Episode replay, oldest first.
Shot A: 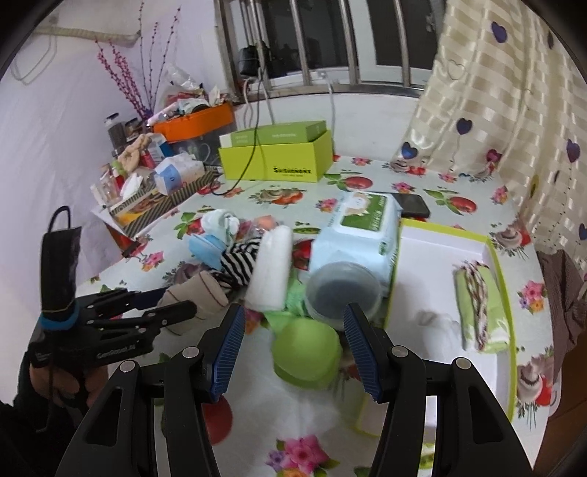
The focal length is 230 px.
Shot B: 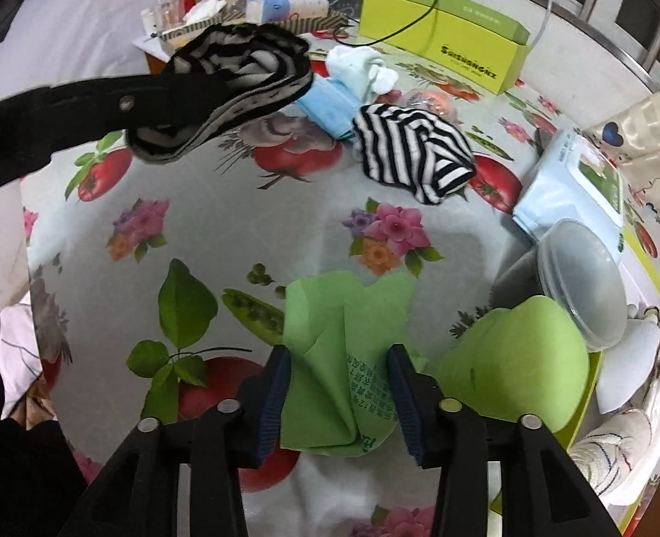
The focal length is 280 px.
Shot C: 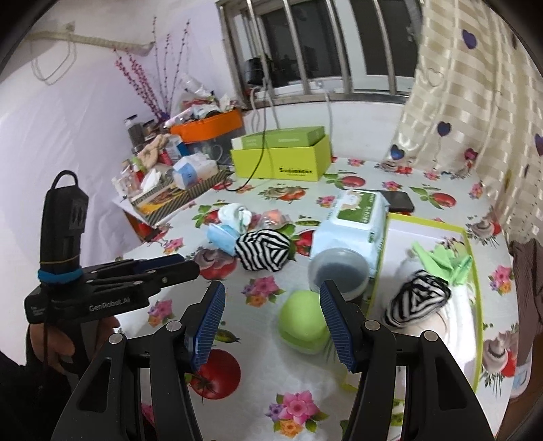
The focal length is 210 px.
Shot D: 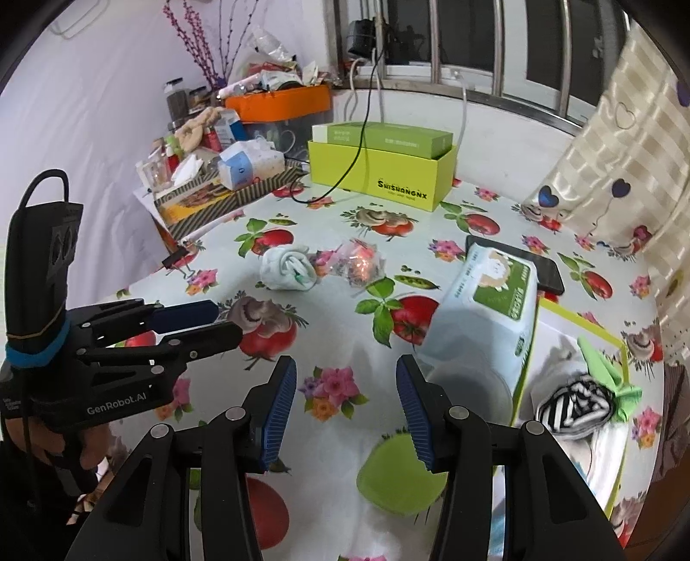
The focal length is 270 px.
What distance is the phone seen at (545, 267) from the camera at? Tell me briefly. Close to 31.0cm.
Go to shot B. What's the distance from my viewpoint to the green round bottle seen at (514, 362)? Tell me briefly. Its depth is about 7.2cm.
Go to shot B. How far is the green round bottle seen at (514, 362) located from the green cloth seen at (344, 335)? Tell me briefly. Estimated: 7.1cm.
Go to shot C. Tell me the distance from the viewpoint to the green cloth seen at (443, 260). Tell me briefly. Roughly 18.7cm.
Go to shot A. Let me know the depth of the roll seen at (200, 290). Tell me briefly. The depth is 21.1cm.
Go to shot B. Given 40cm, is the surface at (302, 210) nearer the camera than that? yes
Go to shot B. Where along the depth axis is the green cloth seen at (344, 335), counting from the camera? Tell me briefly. Around 11.9cm.
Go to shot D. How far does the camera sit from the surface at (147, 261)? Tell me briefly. Looks like 96.0cm.
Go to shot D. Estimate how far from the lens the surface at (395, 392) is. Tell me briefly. Maybe 22.1cm.
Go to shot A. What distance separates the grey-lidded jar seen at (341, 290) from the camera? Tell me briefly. The camera is 20.6cm from the grey-lidded jar seen at (341, 290).
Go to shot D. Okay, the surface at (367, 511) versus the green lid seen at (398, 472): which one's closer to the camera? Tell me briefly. The green lid seen at (398, 472) sits closer.
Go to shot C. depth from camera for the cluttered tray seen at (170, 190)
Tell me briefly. It's about 70.9cm away.
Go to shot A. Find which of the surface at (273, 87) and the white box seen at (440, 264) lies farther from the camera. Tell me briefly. Farther: the surface at (273, 87)
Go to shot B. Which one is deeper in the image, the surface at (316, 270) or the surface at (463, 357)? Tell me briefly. Farther: the surface at (316, 270)
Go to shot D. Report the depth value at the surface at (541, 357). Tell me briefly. Approximately 22.3cm.
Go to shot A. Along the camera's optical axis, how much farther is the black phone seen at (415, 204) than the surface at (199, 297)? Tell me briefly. 16.3cm more distance.
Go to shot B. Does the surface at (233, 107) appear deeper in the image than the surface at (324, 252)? no
